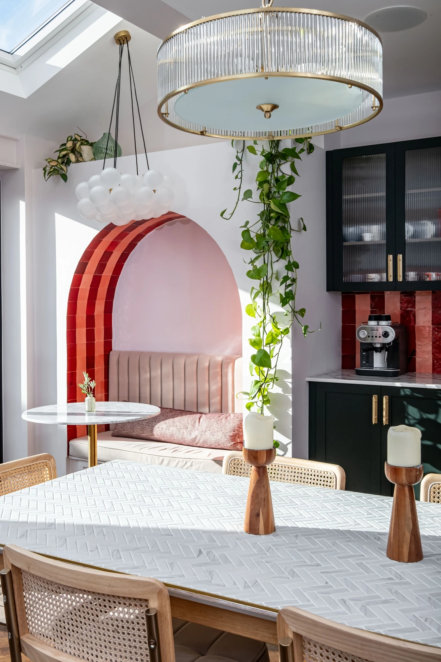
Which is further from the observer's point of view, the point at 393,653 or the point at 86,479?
the point at 86,479

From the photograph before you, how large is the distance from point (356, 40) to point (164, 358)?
3.62 metres

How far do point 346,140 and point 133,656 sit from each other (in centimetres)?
400

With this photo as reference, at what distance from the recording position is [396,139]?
435 centimetres

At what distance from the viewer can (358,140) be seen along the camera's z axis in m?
4.49

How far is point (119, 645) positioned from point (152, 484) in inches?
36.5

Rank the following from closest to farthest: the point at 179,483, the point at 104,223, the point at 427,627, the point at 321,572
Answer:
the point at 427,627
the point at 321,572
the point at 179,483
the point at 104,223

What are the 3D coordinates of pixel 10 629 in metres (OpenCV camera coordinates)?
(-0.52, 0.73, 1.50)

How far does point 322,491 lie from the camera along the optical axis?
7.12 ft

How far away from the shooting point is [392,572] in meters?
1.51

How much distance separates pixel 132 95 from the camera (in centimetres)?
450

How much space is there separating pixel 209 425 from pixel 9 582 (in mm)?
2816

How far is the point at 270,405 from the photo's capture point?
3.67 metres

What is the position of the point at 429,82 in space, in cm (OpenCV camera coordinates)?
(137, -163, 401)

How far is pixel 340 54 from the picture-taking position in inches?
54.4

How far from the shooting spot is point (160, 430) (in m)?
4.43

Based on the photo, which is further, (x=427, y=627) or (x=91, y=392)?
(x=91, y=392)

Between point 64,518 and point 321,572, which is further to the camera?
point 64,518

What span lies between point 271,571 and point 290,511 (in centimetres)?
46

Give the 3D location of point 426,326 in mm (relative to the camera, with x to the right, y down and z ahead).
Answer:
(1425, -31, 4215)

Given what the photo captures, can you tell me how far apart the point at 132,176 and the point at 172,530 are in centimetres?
224

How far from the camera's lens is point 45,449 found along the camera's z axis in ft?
15.3

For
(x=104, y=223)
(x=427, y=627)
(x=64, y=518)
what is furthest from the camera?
(x=104, y=223)
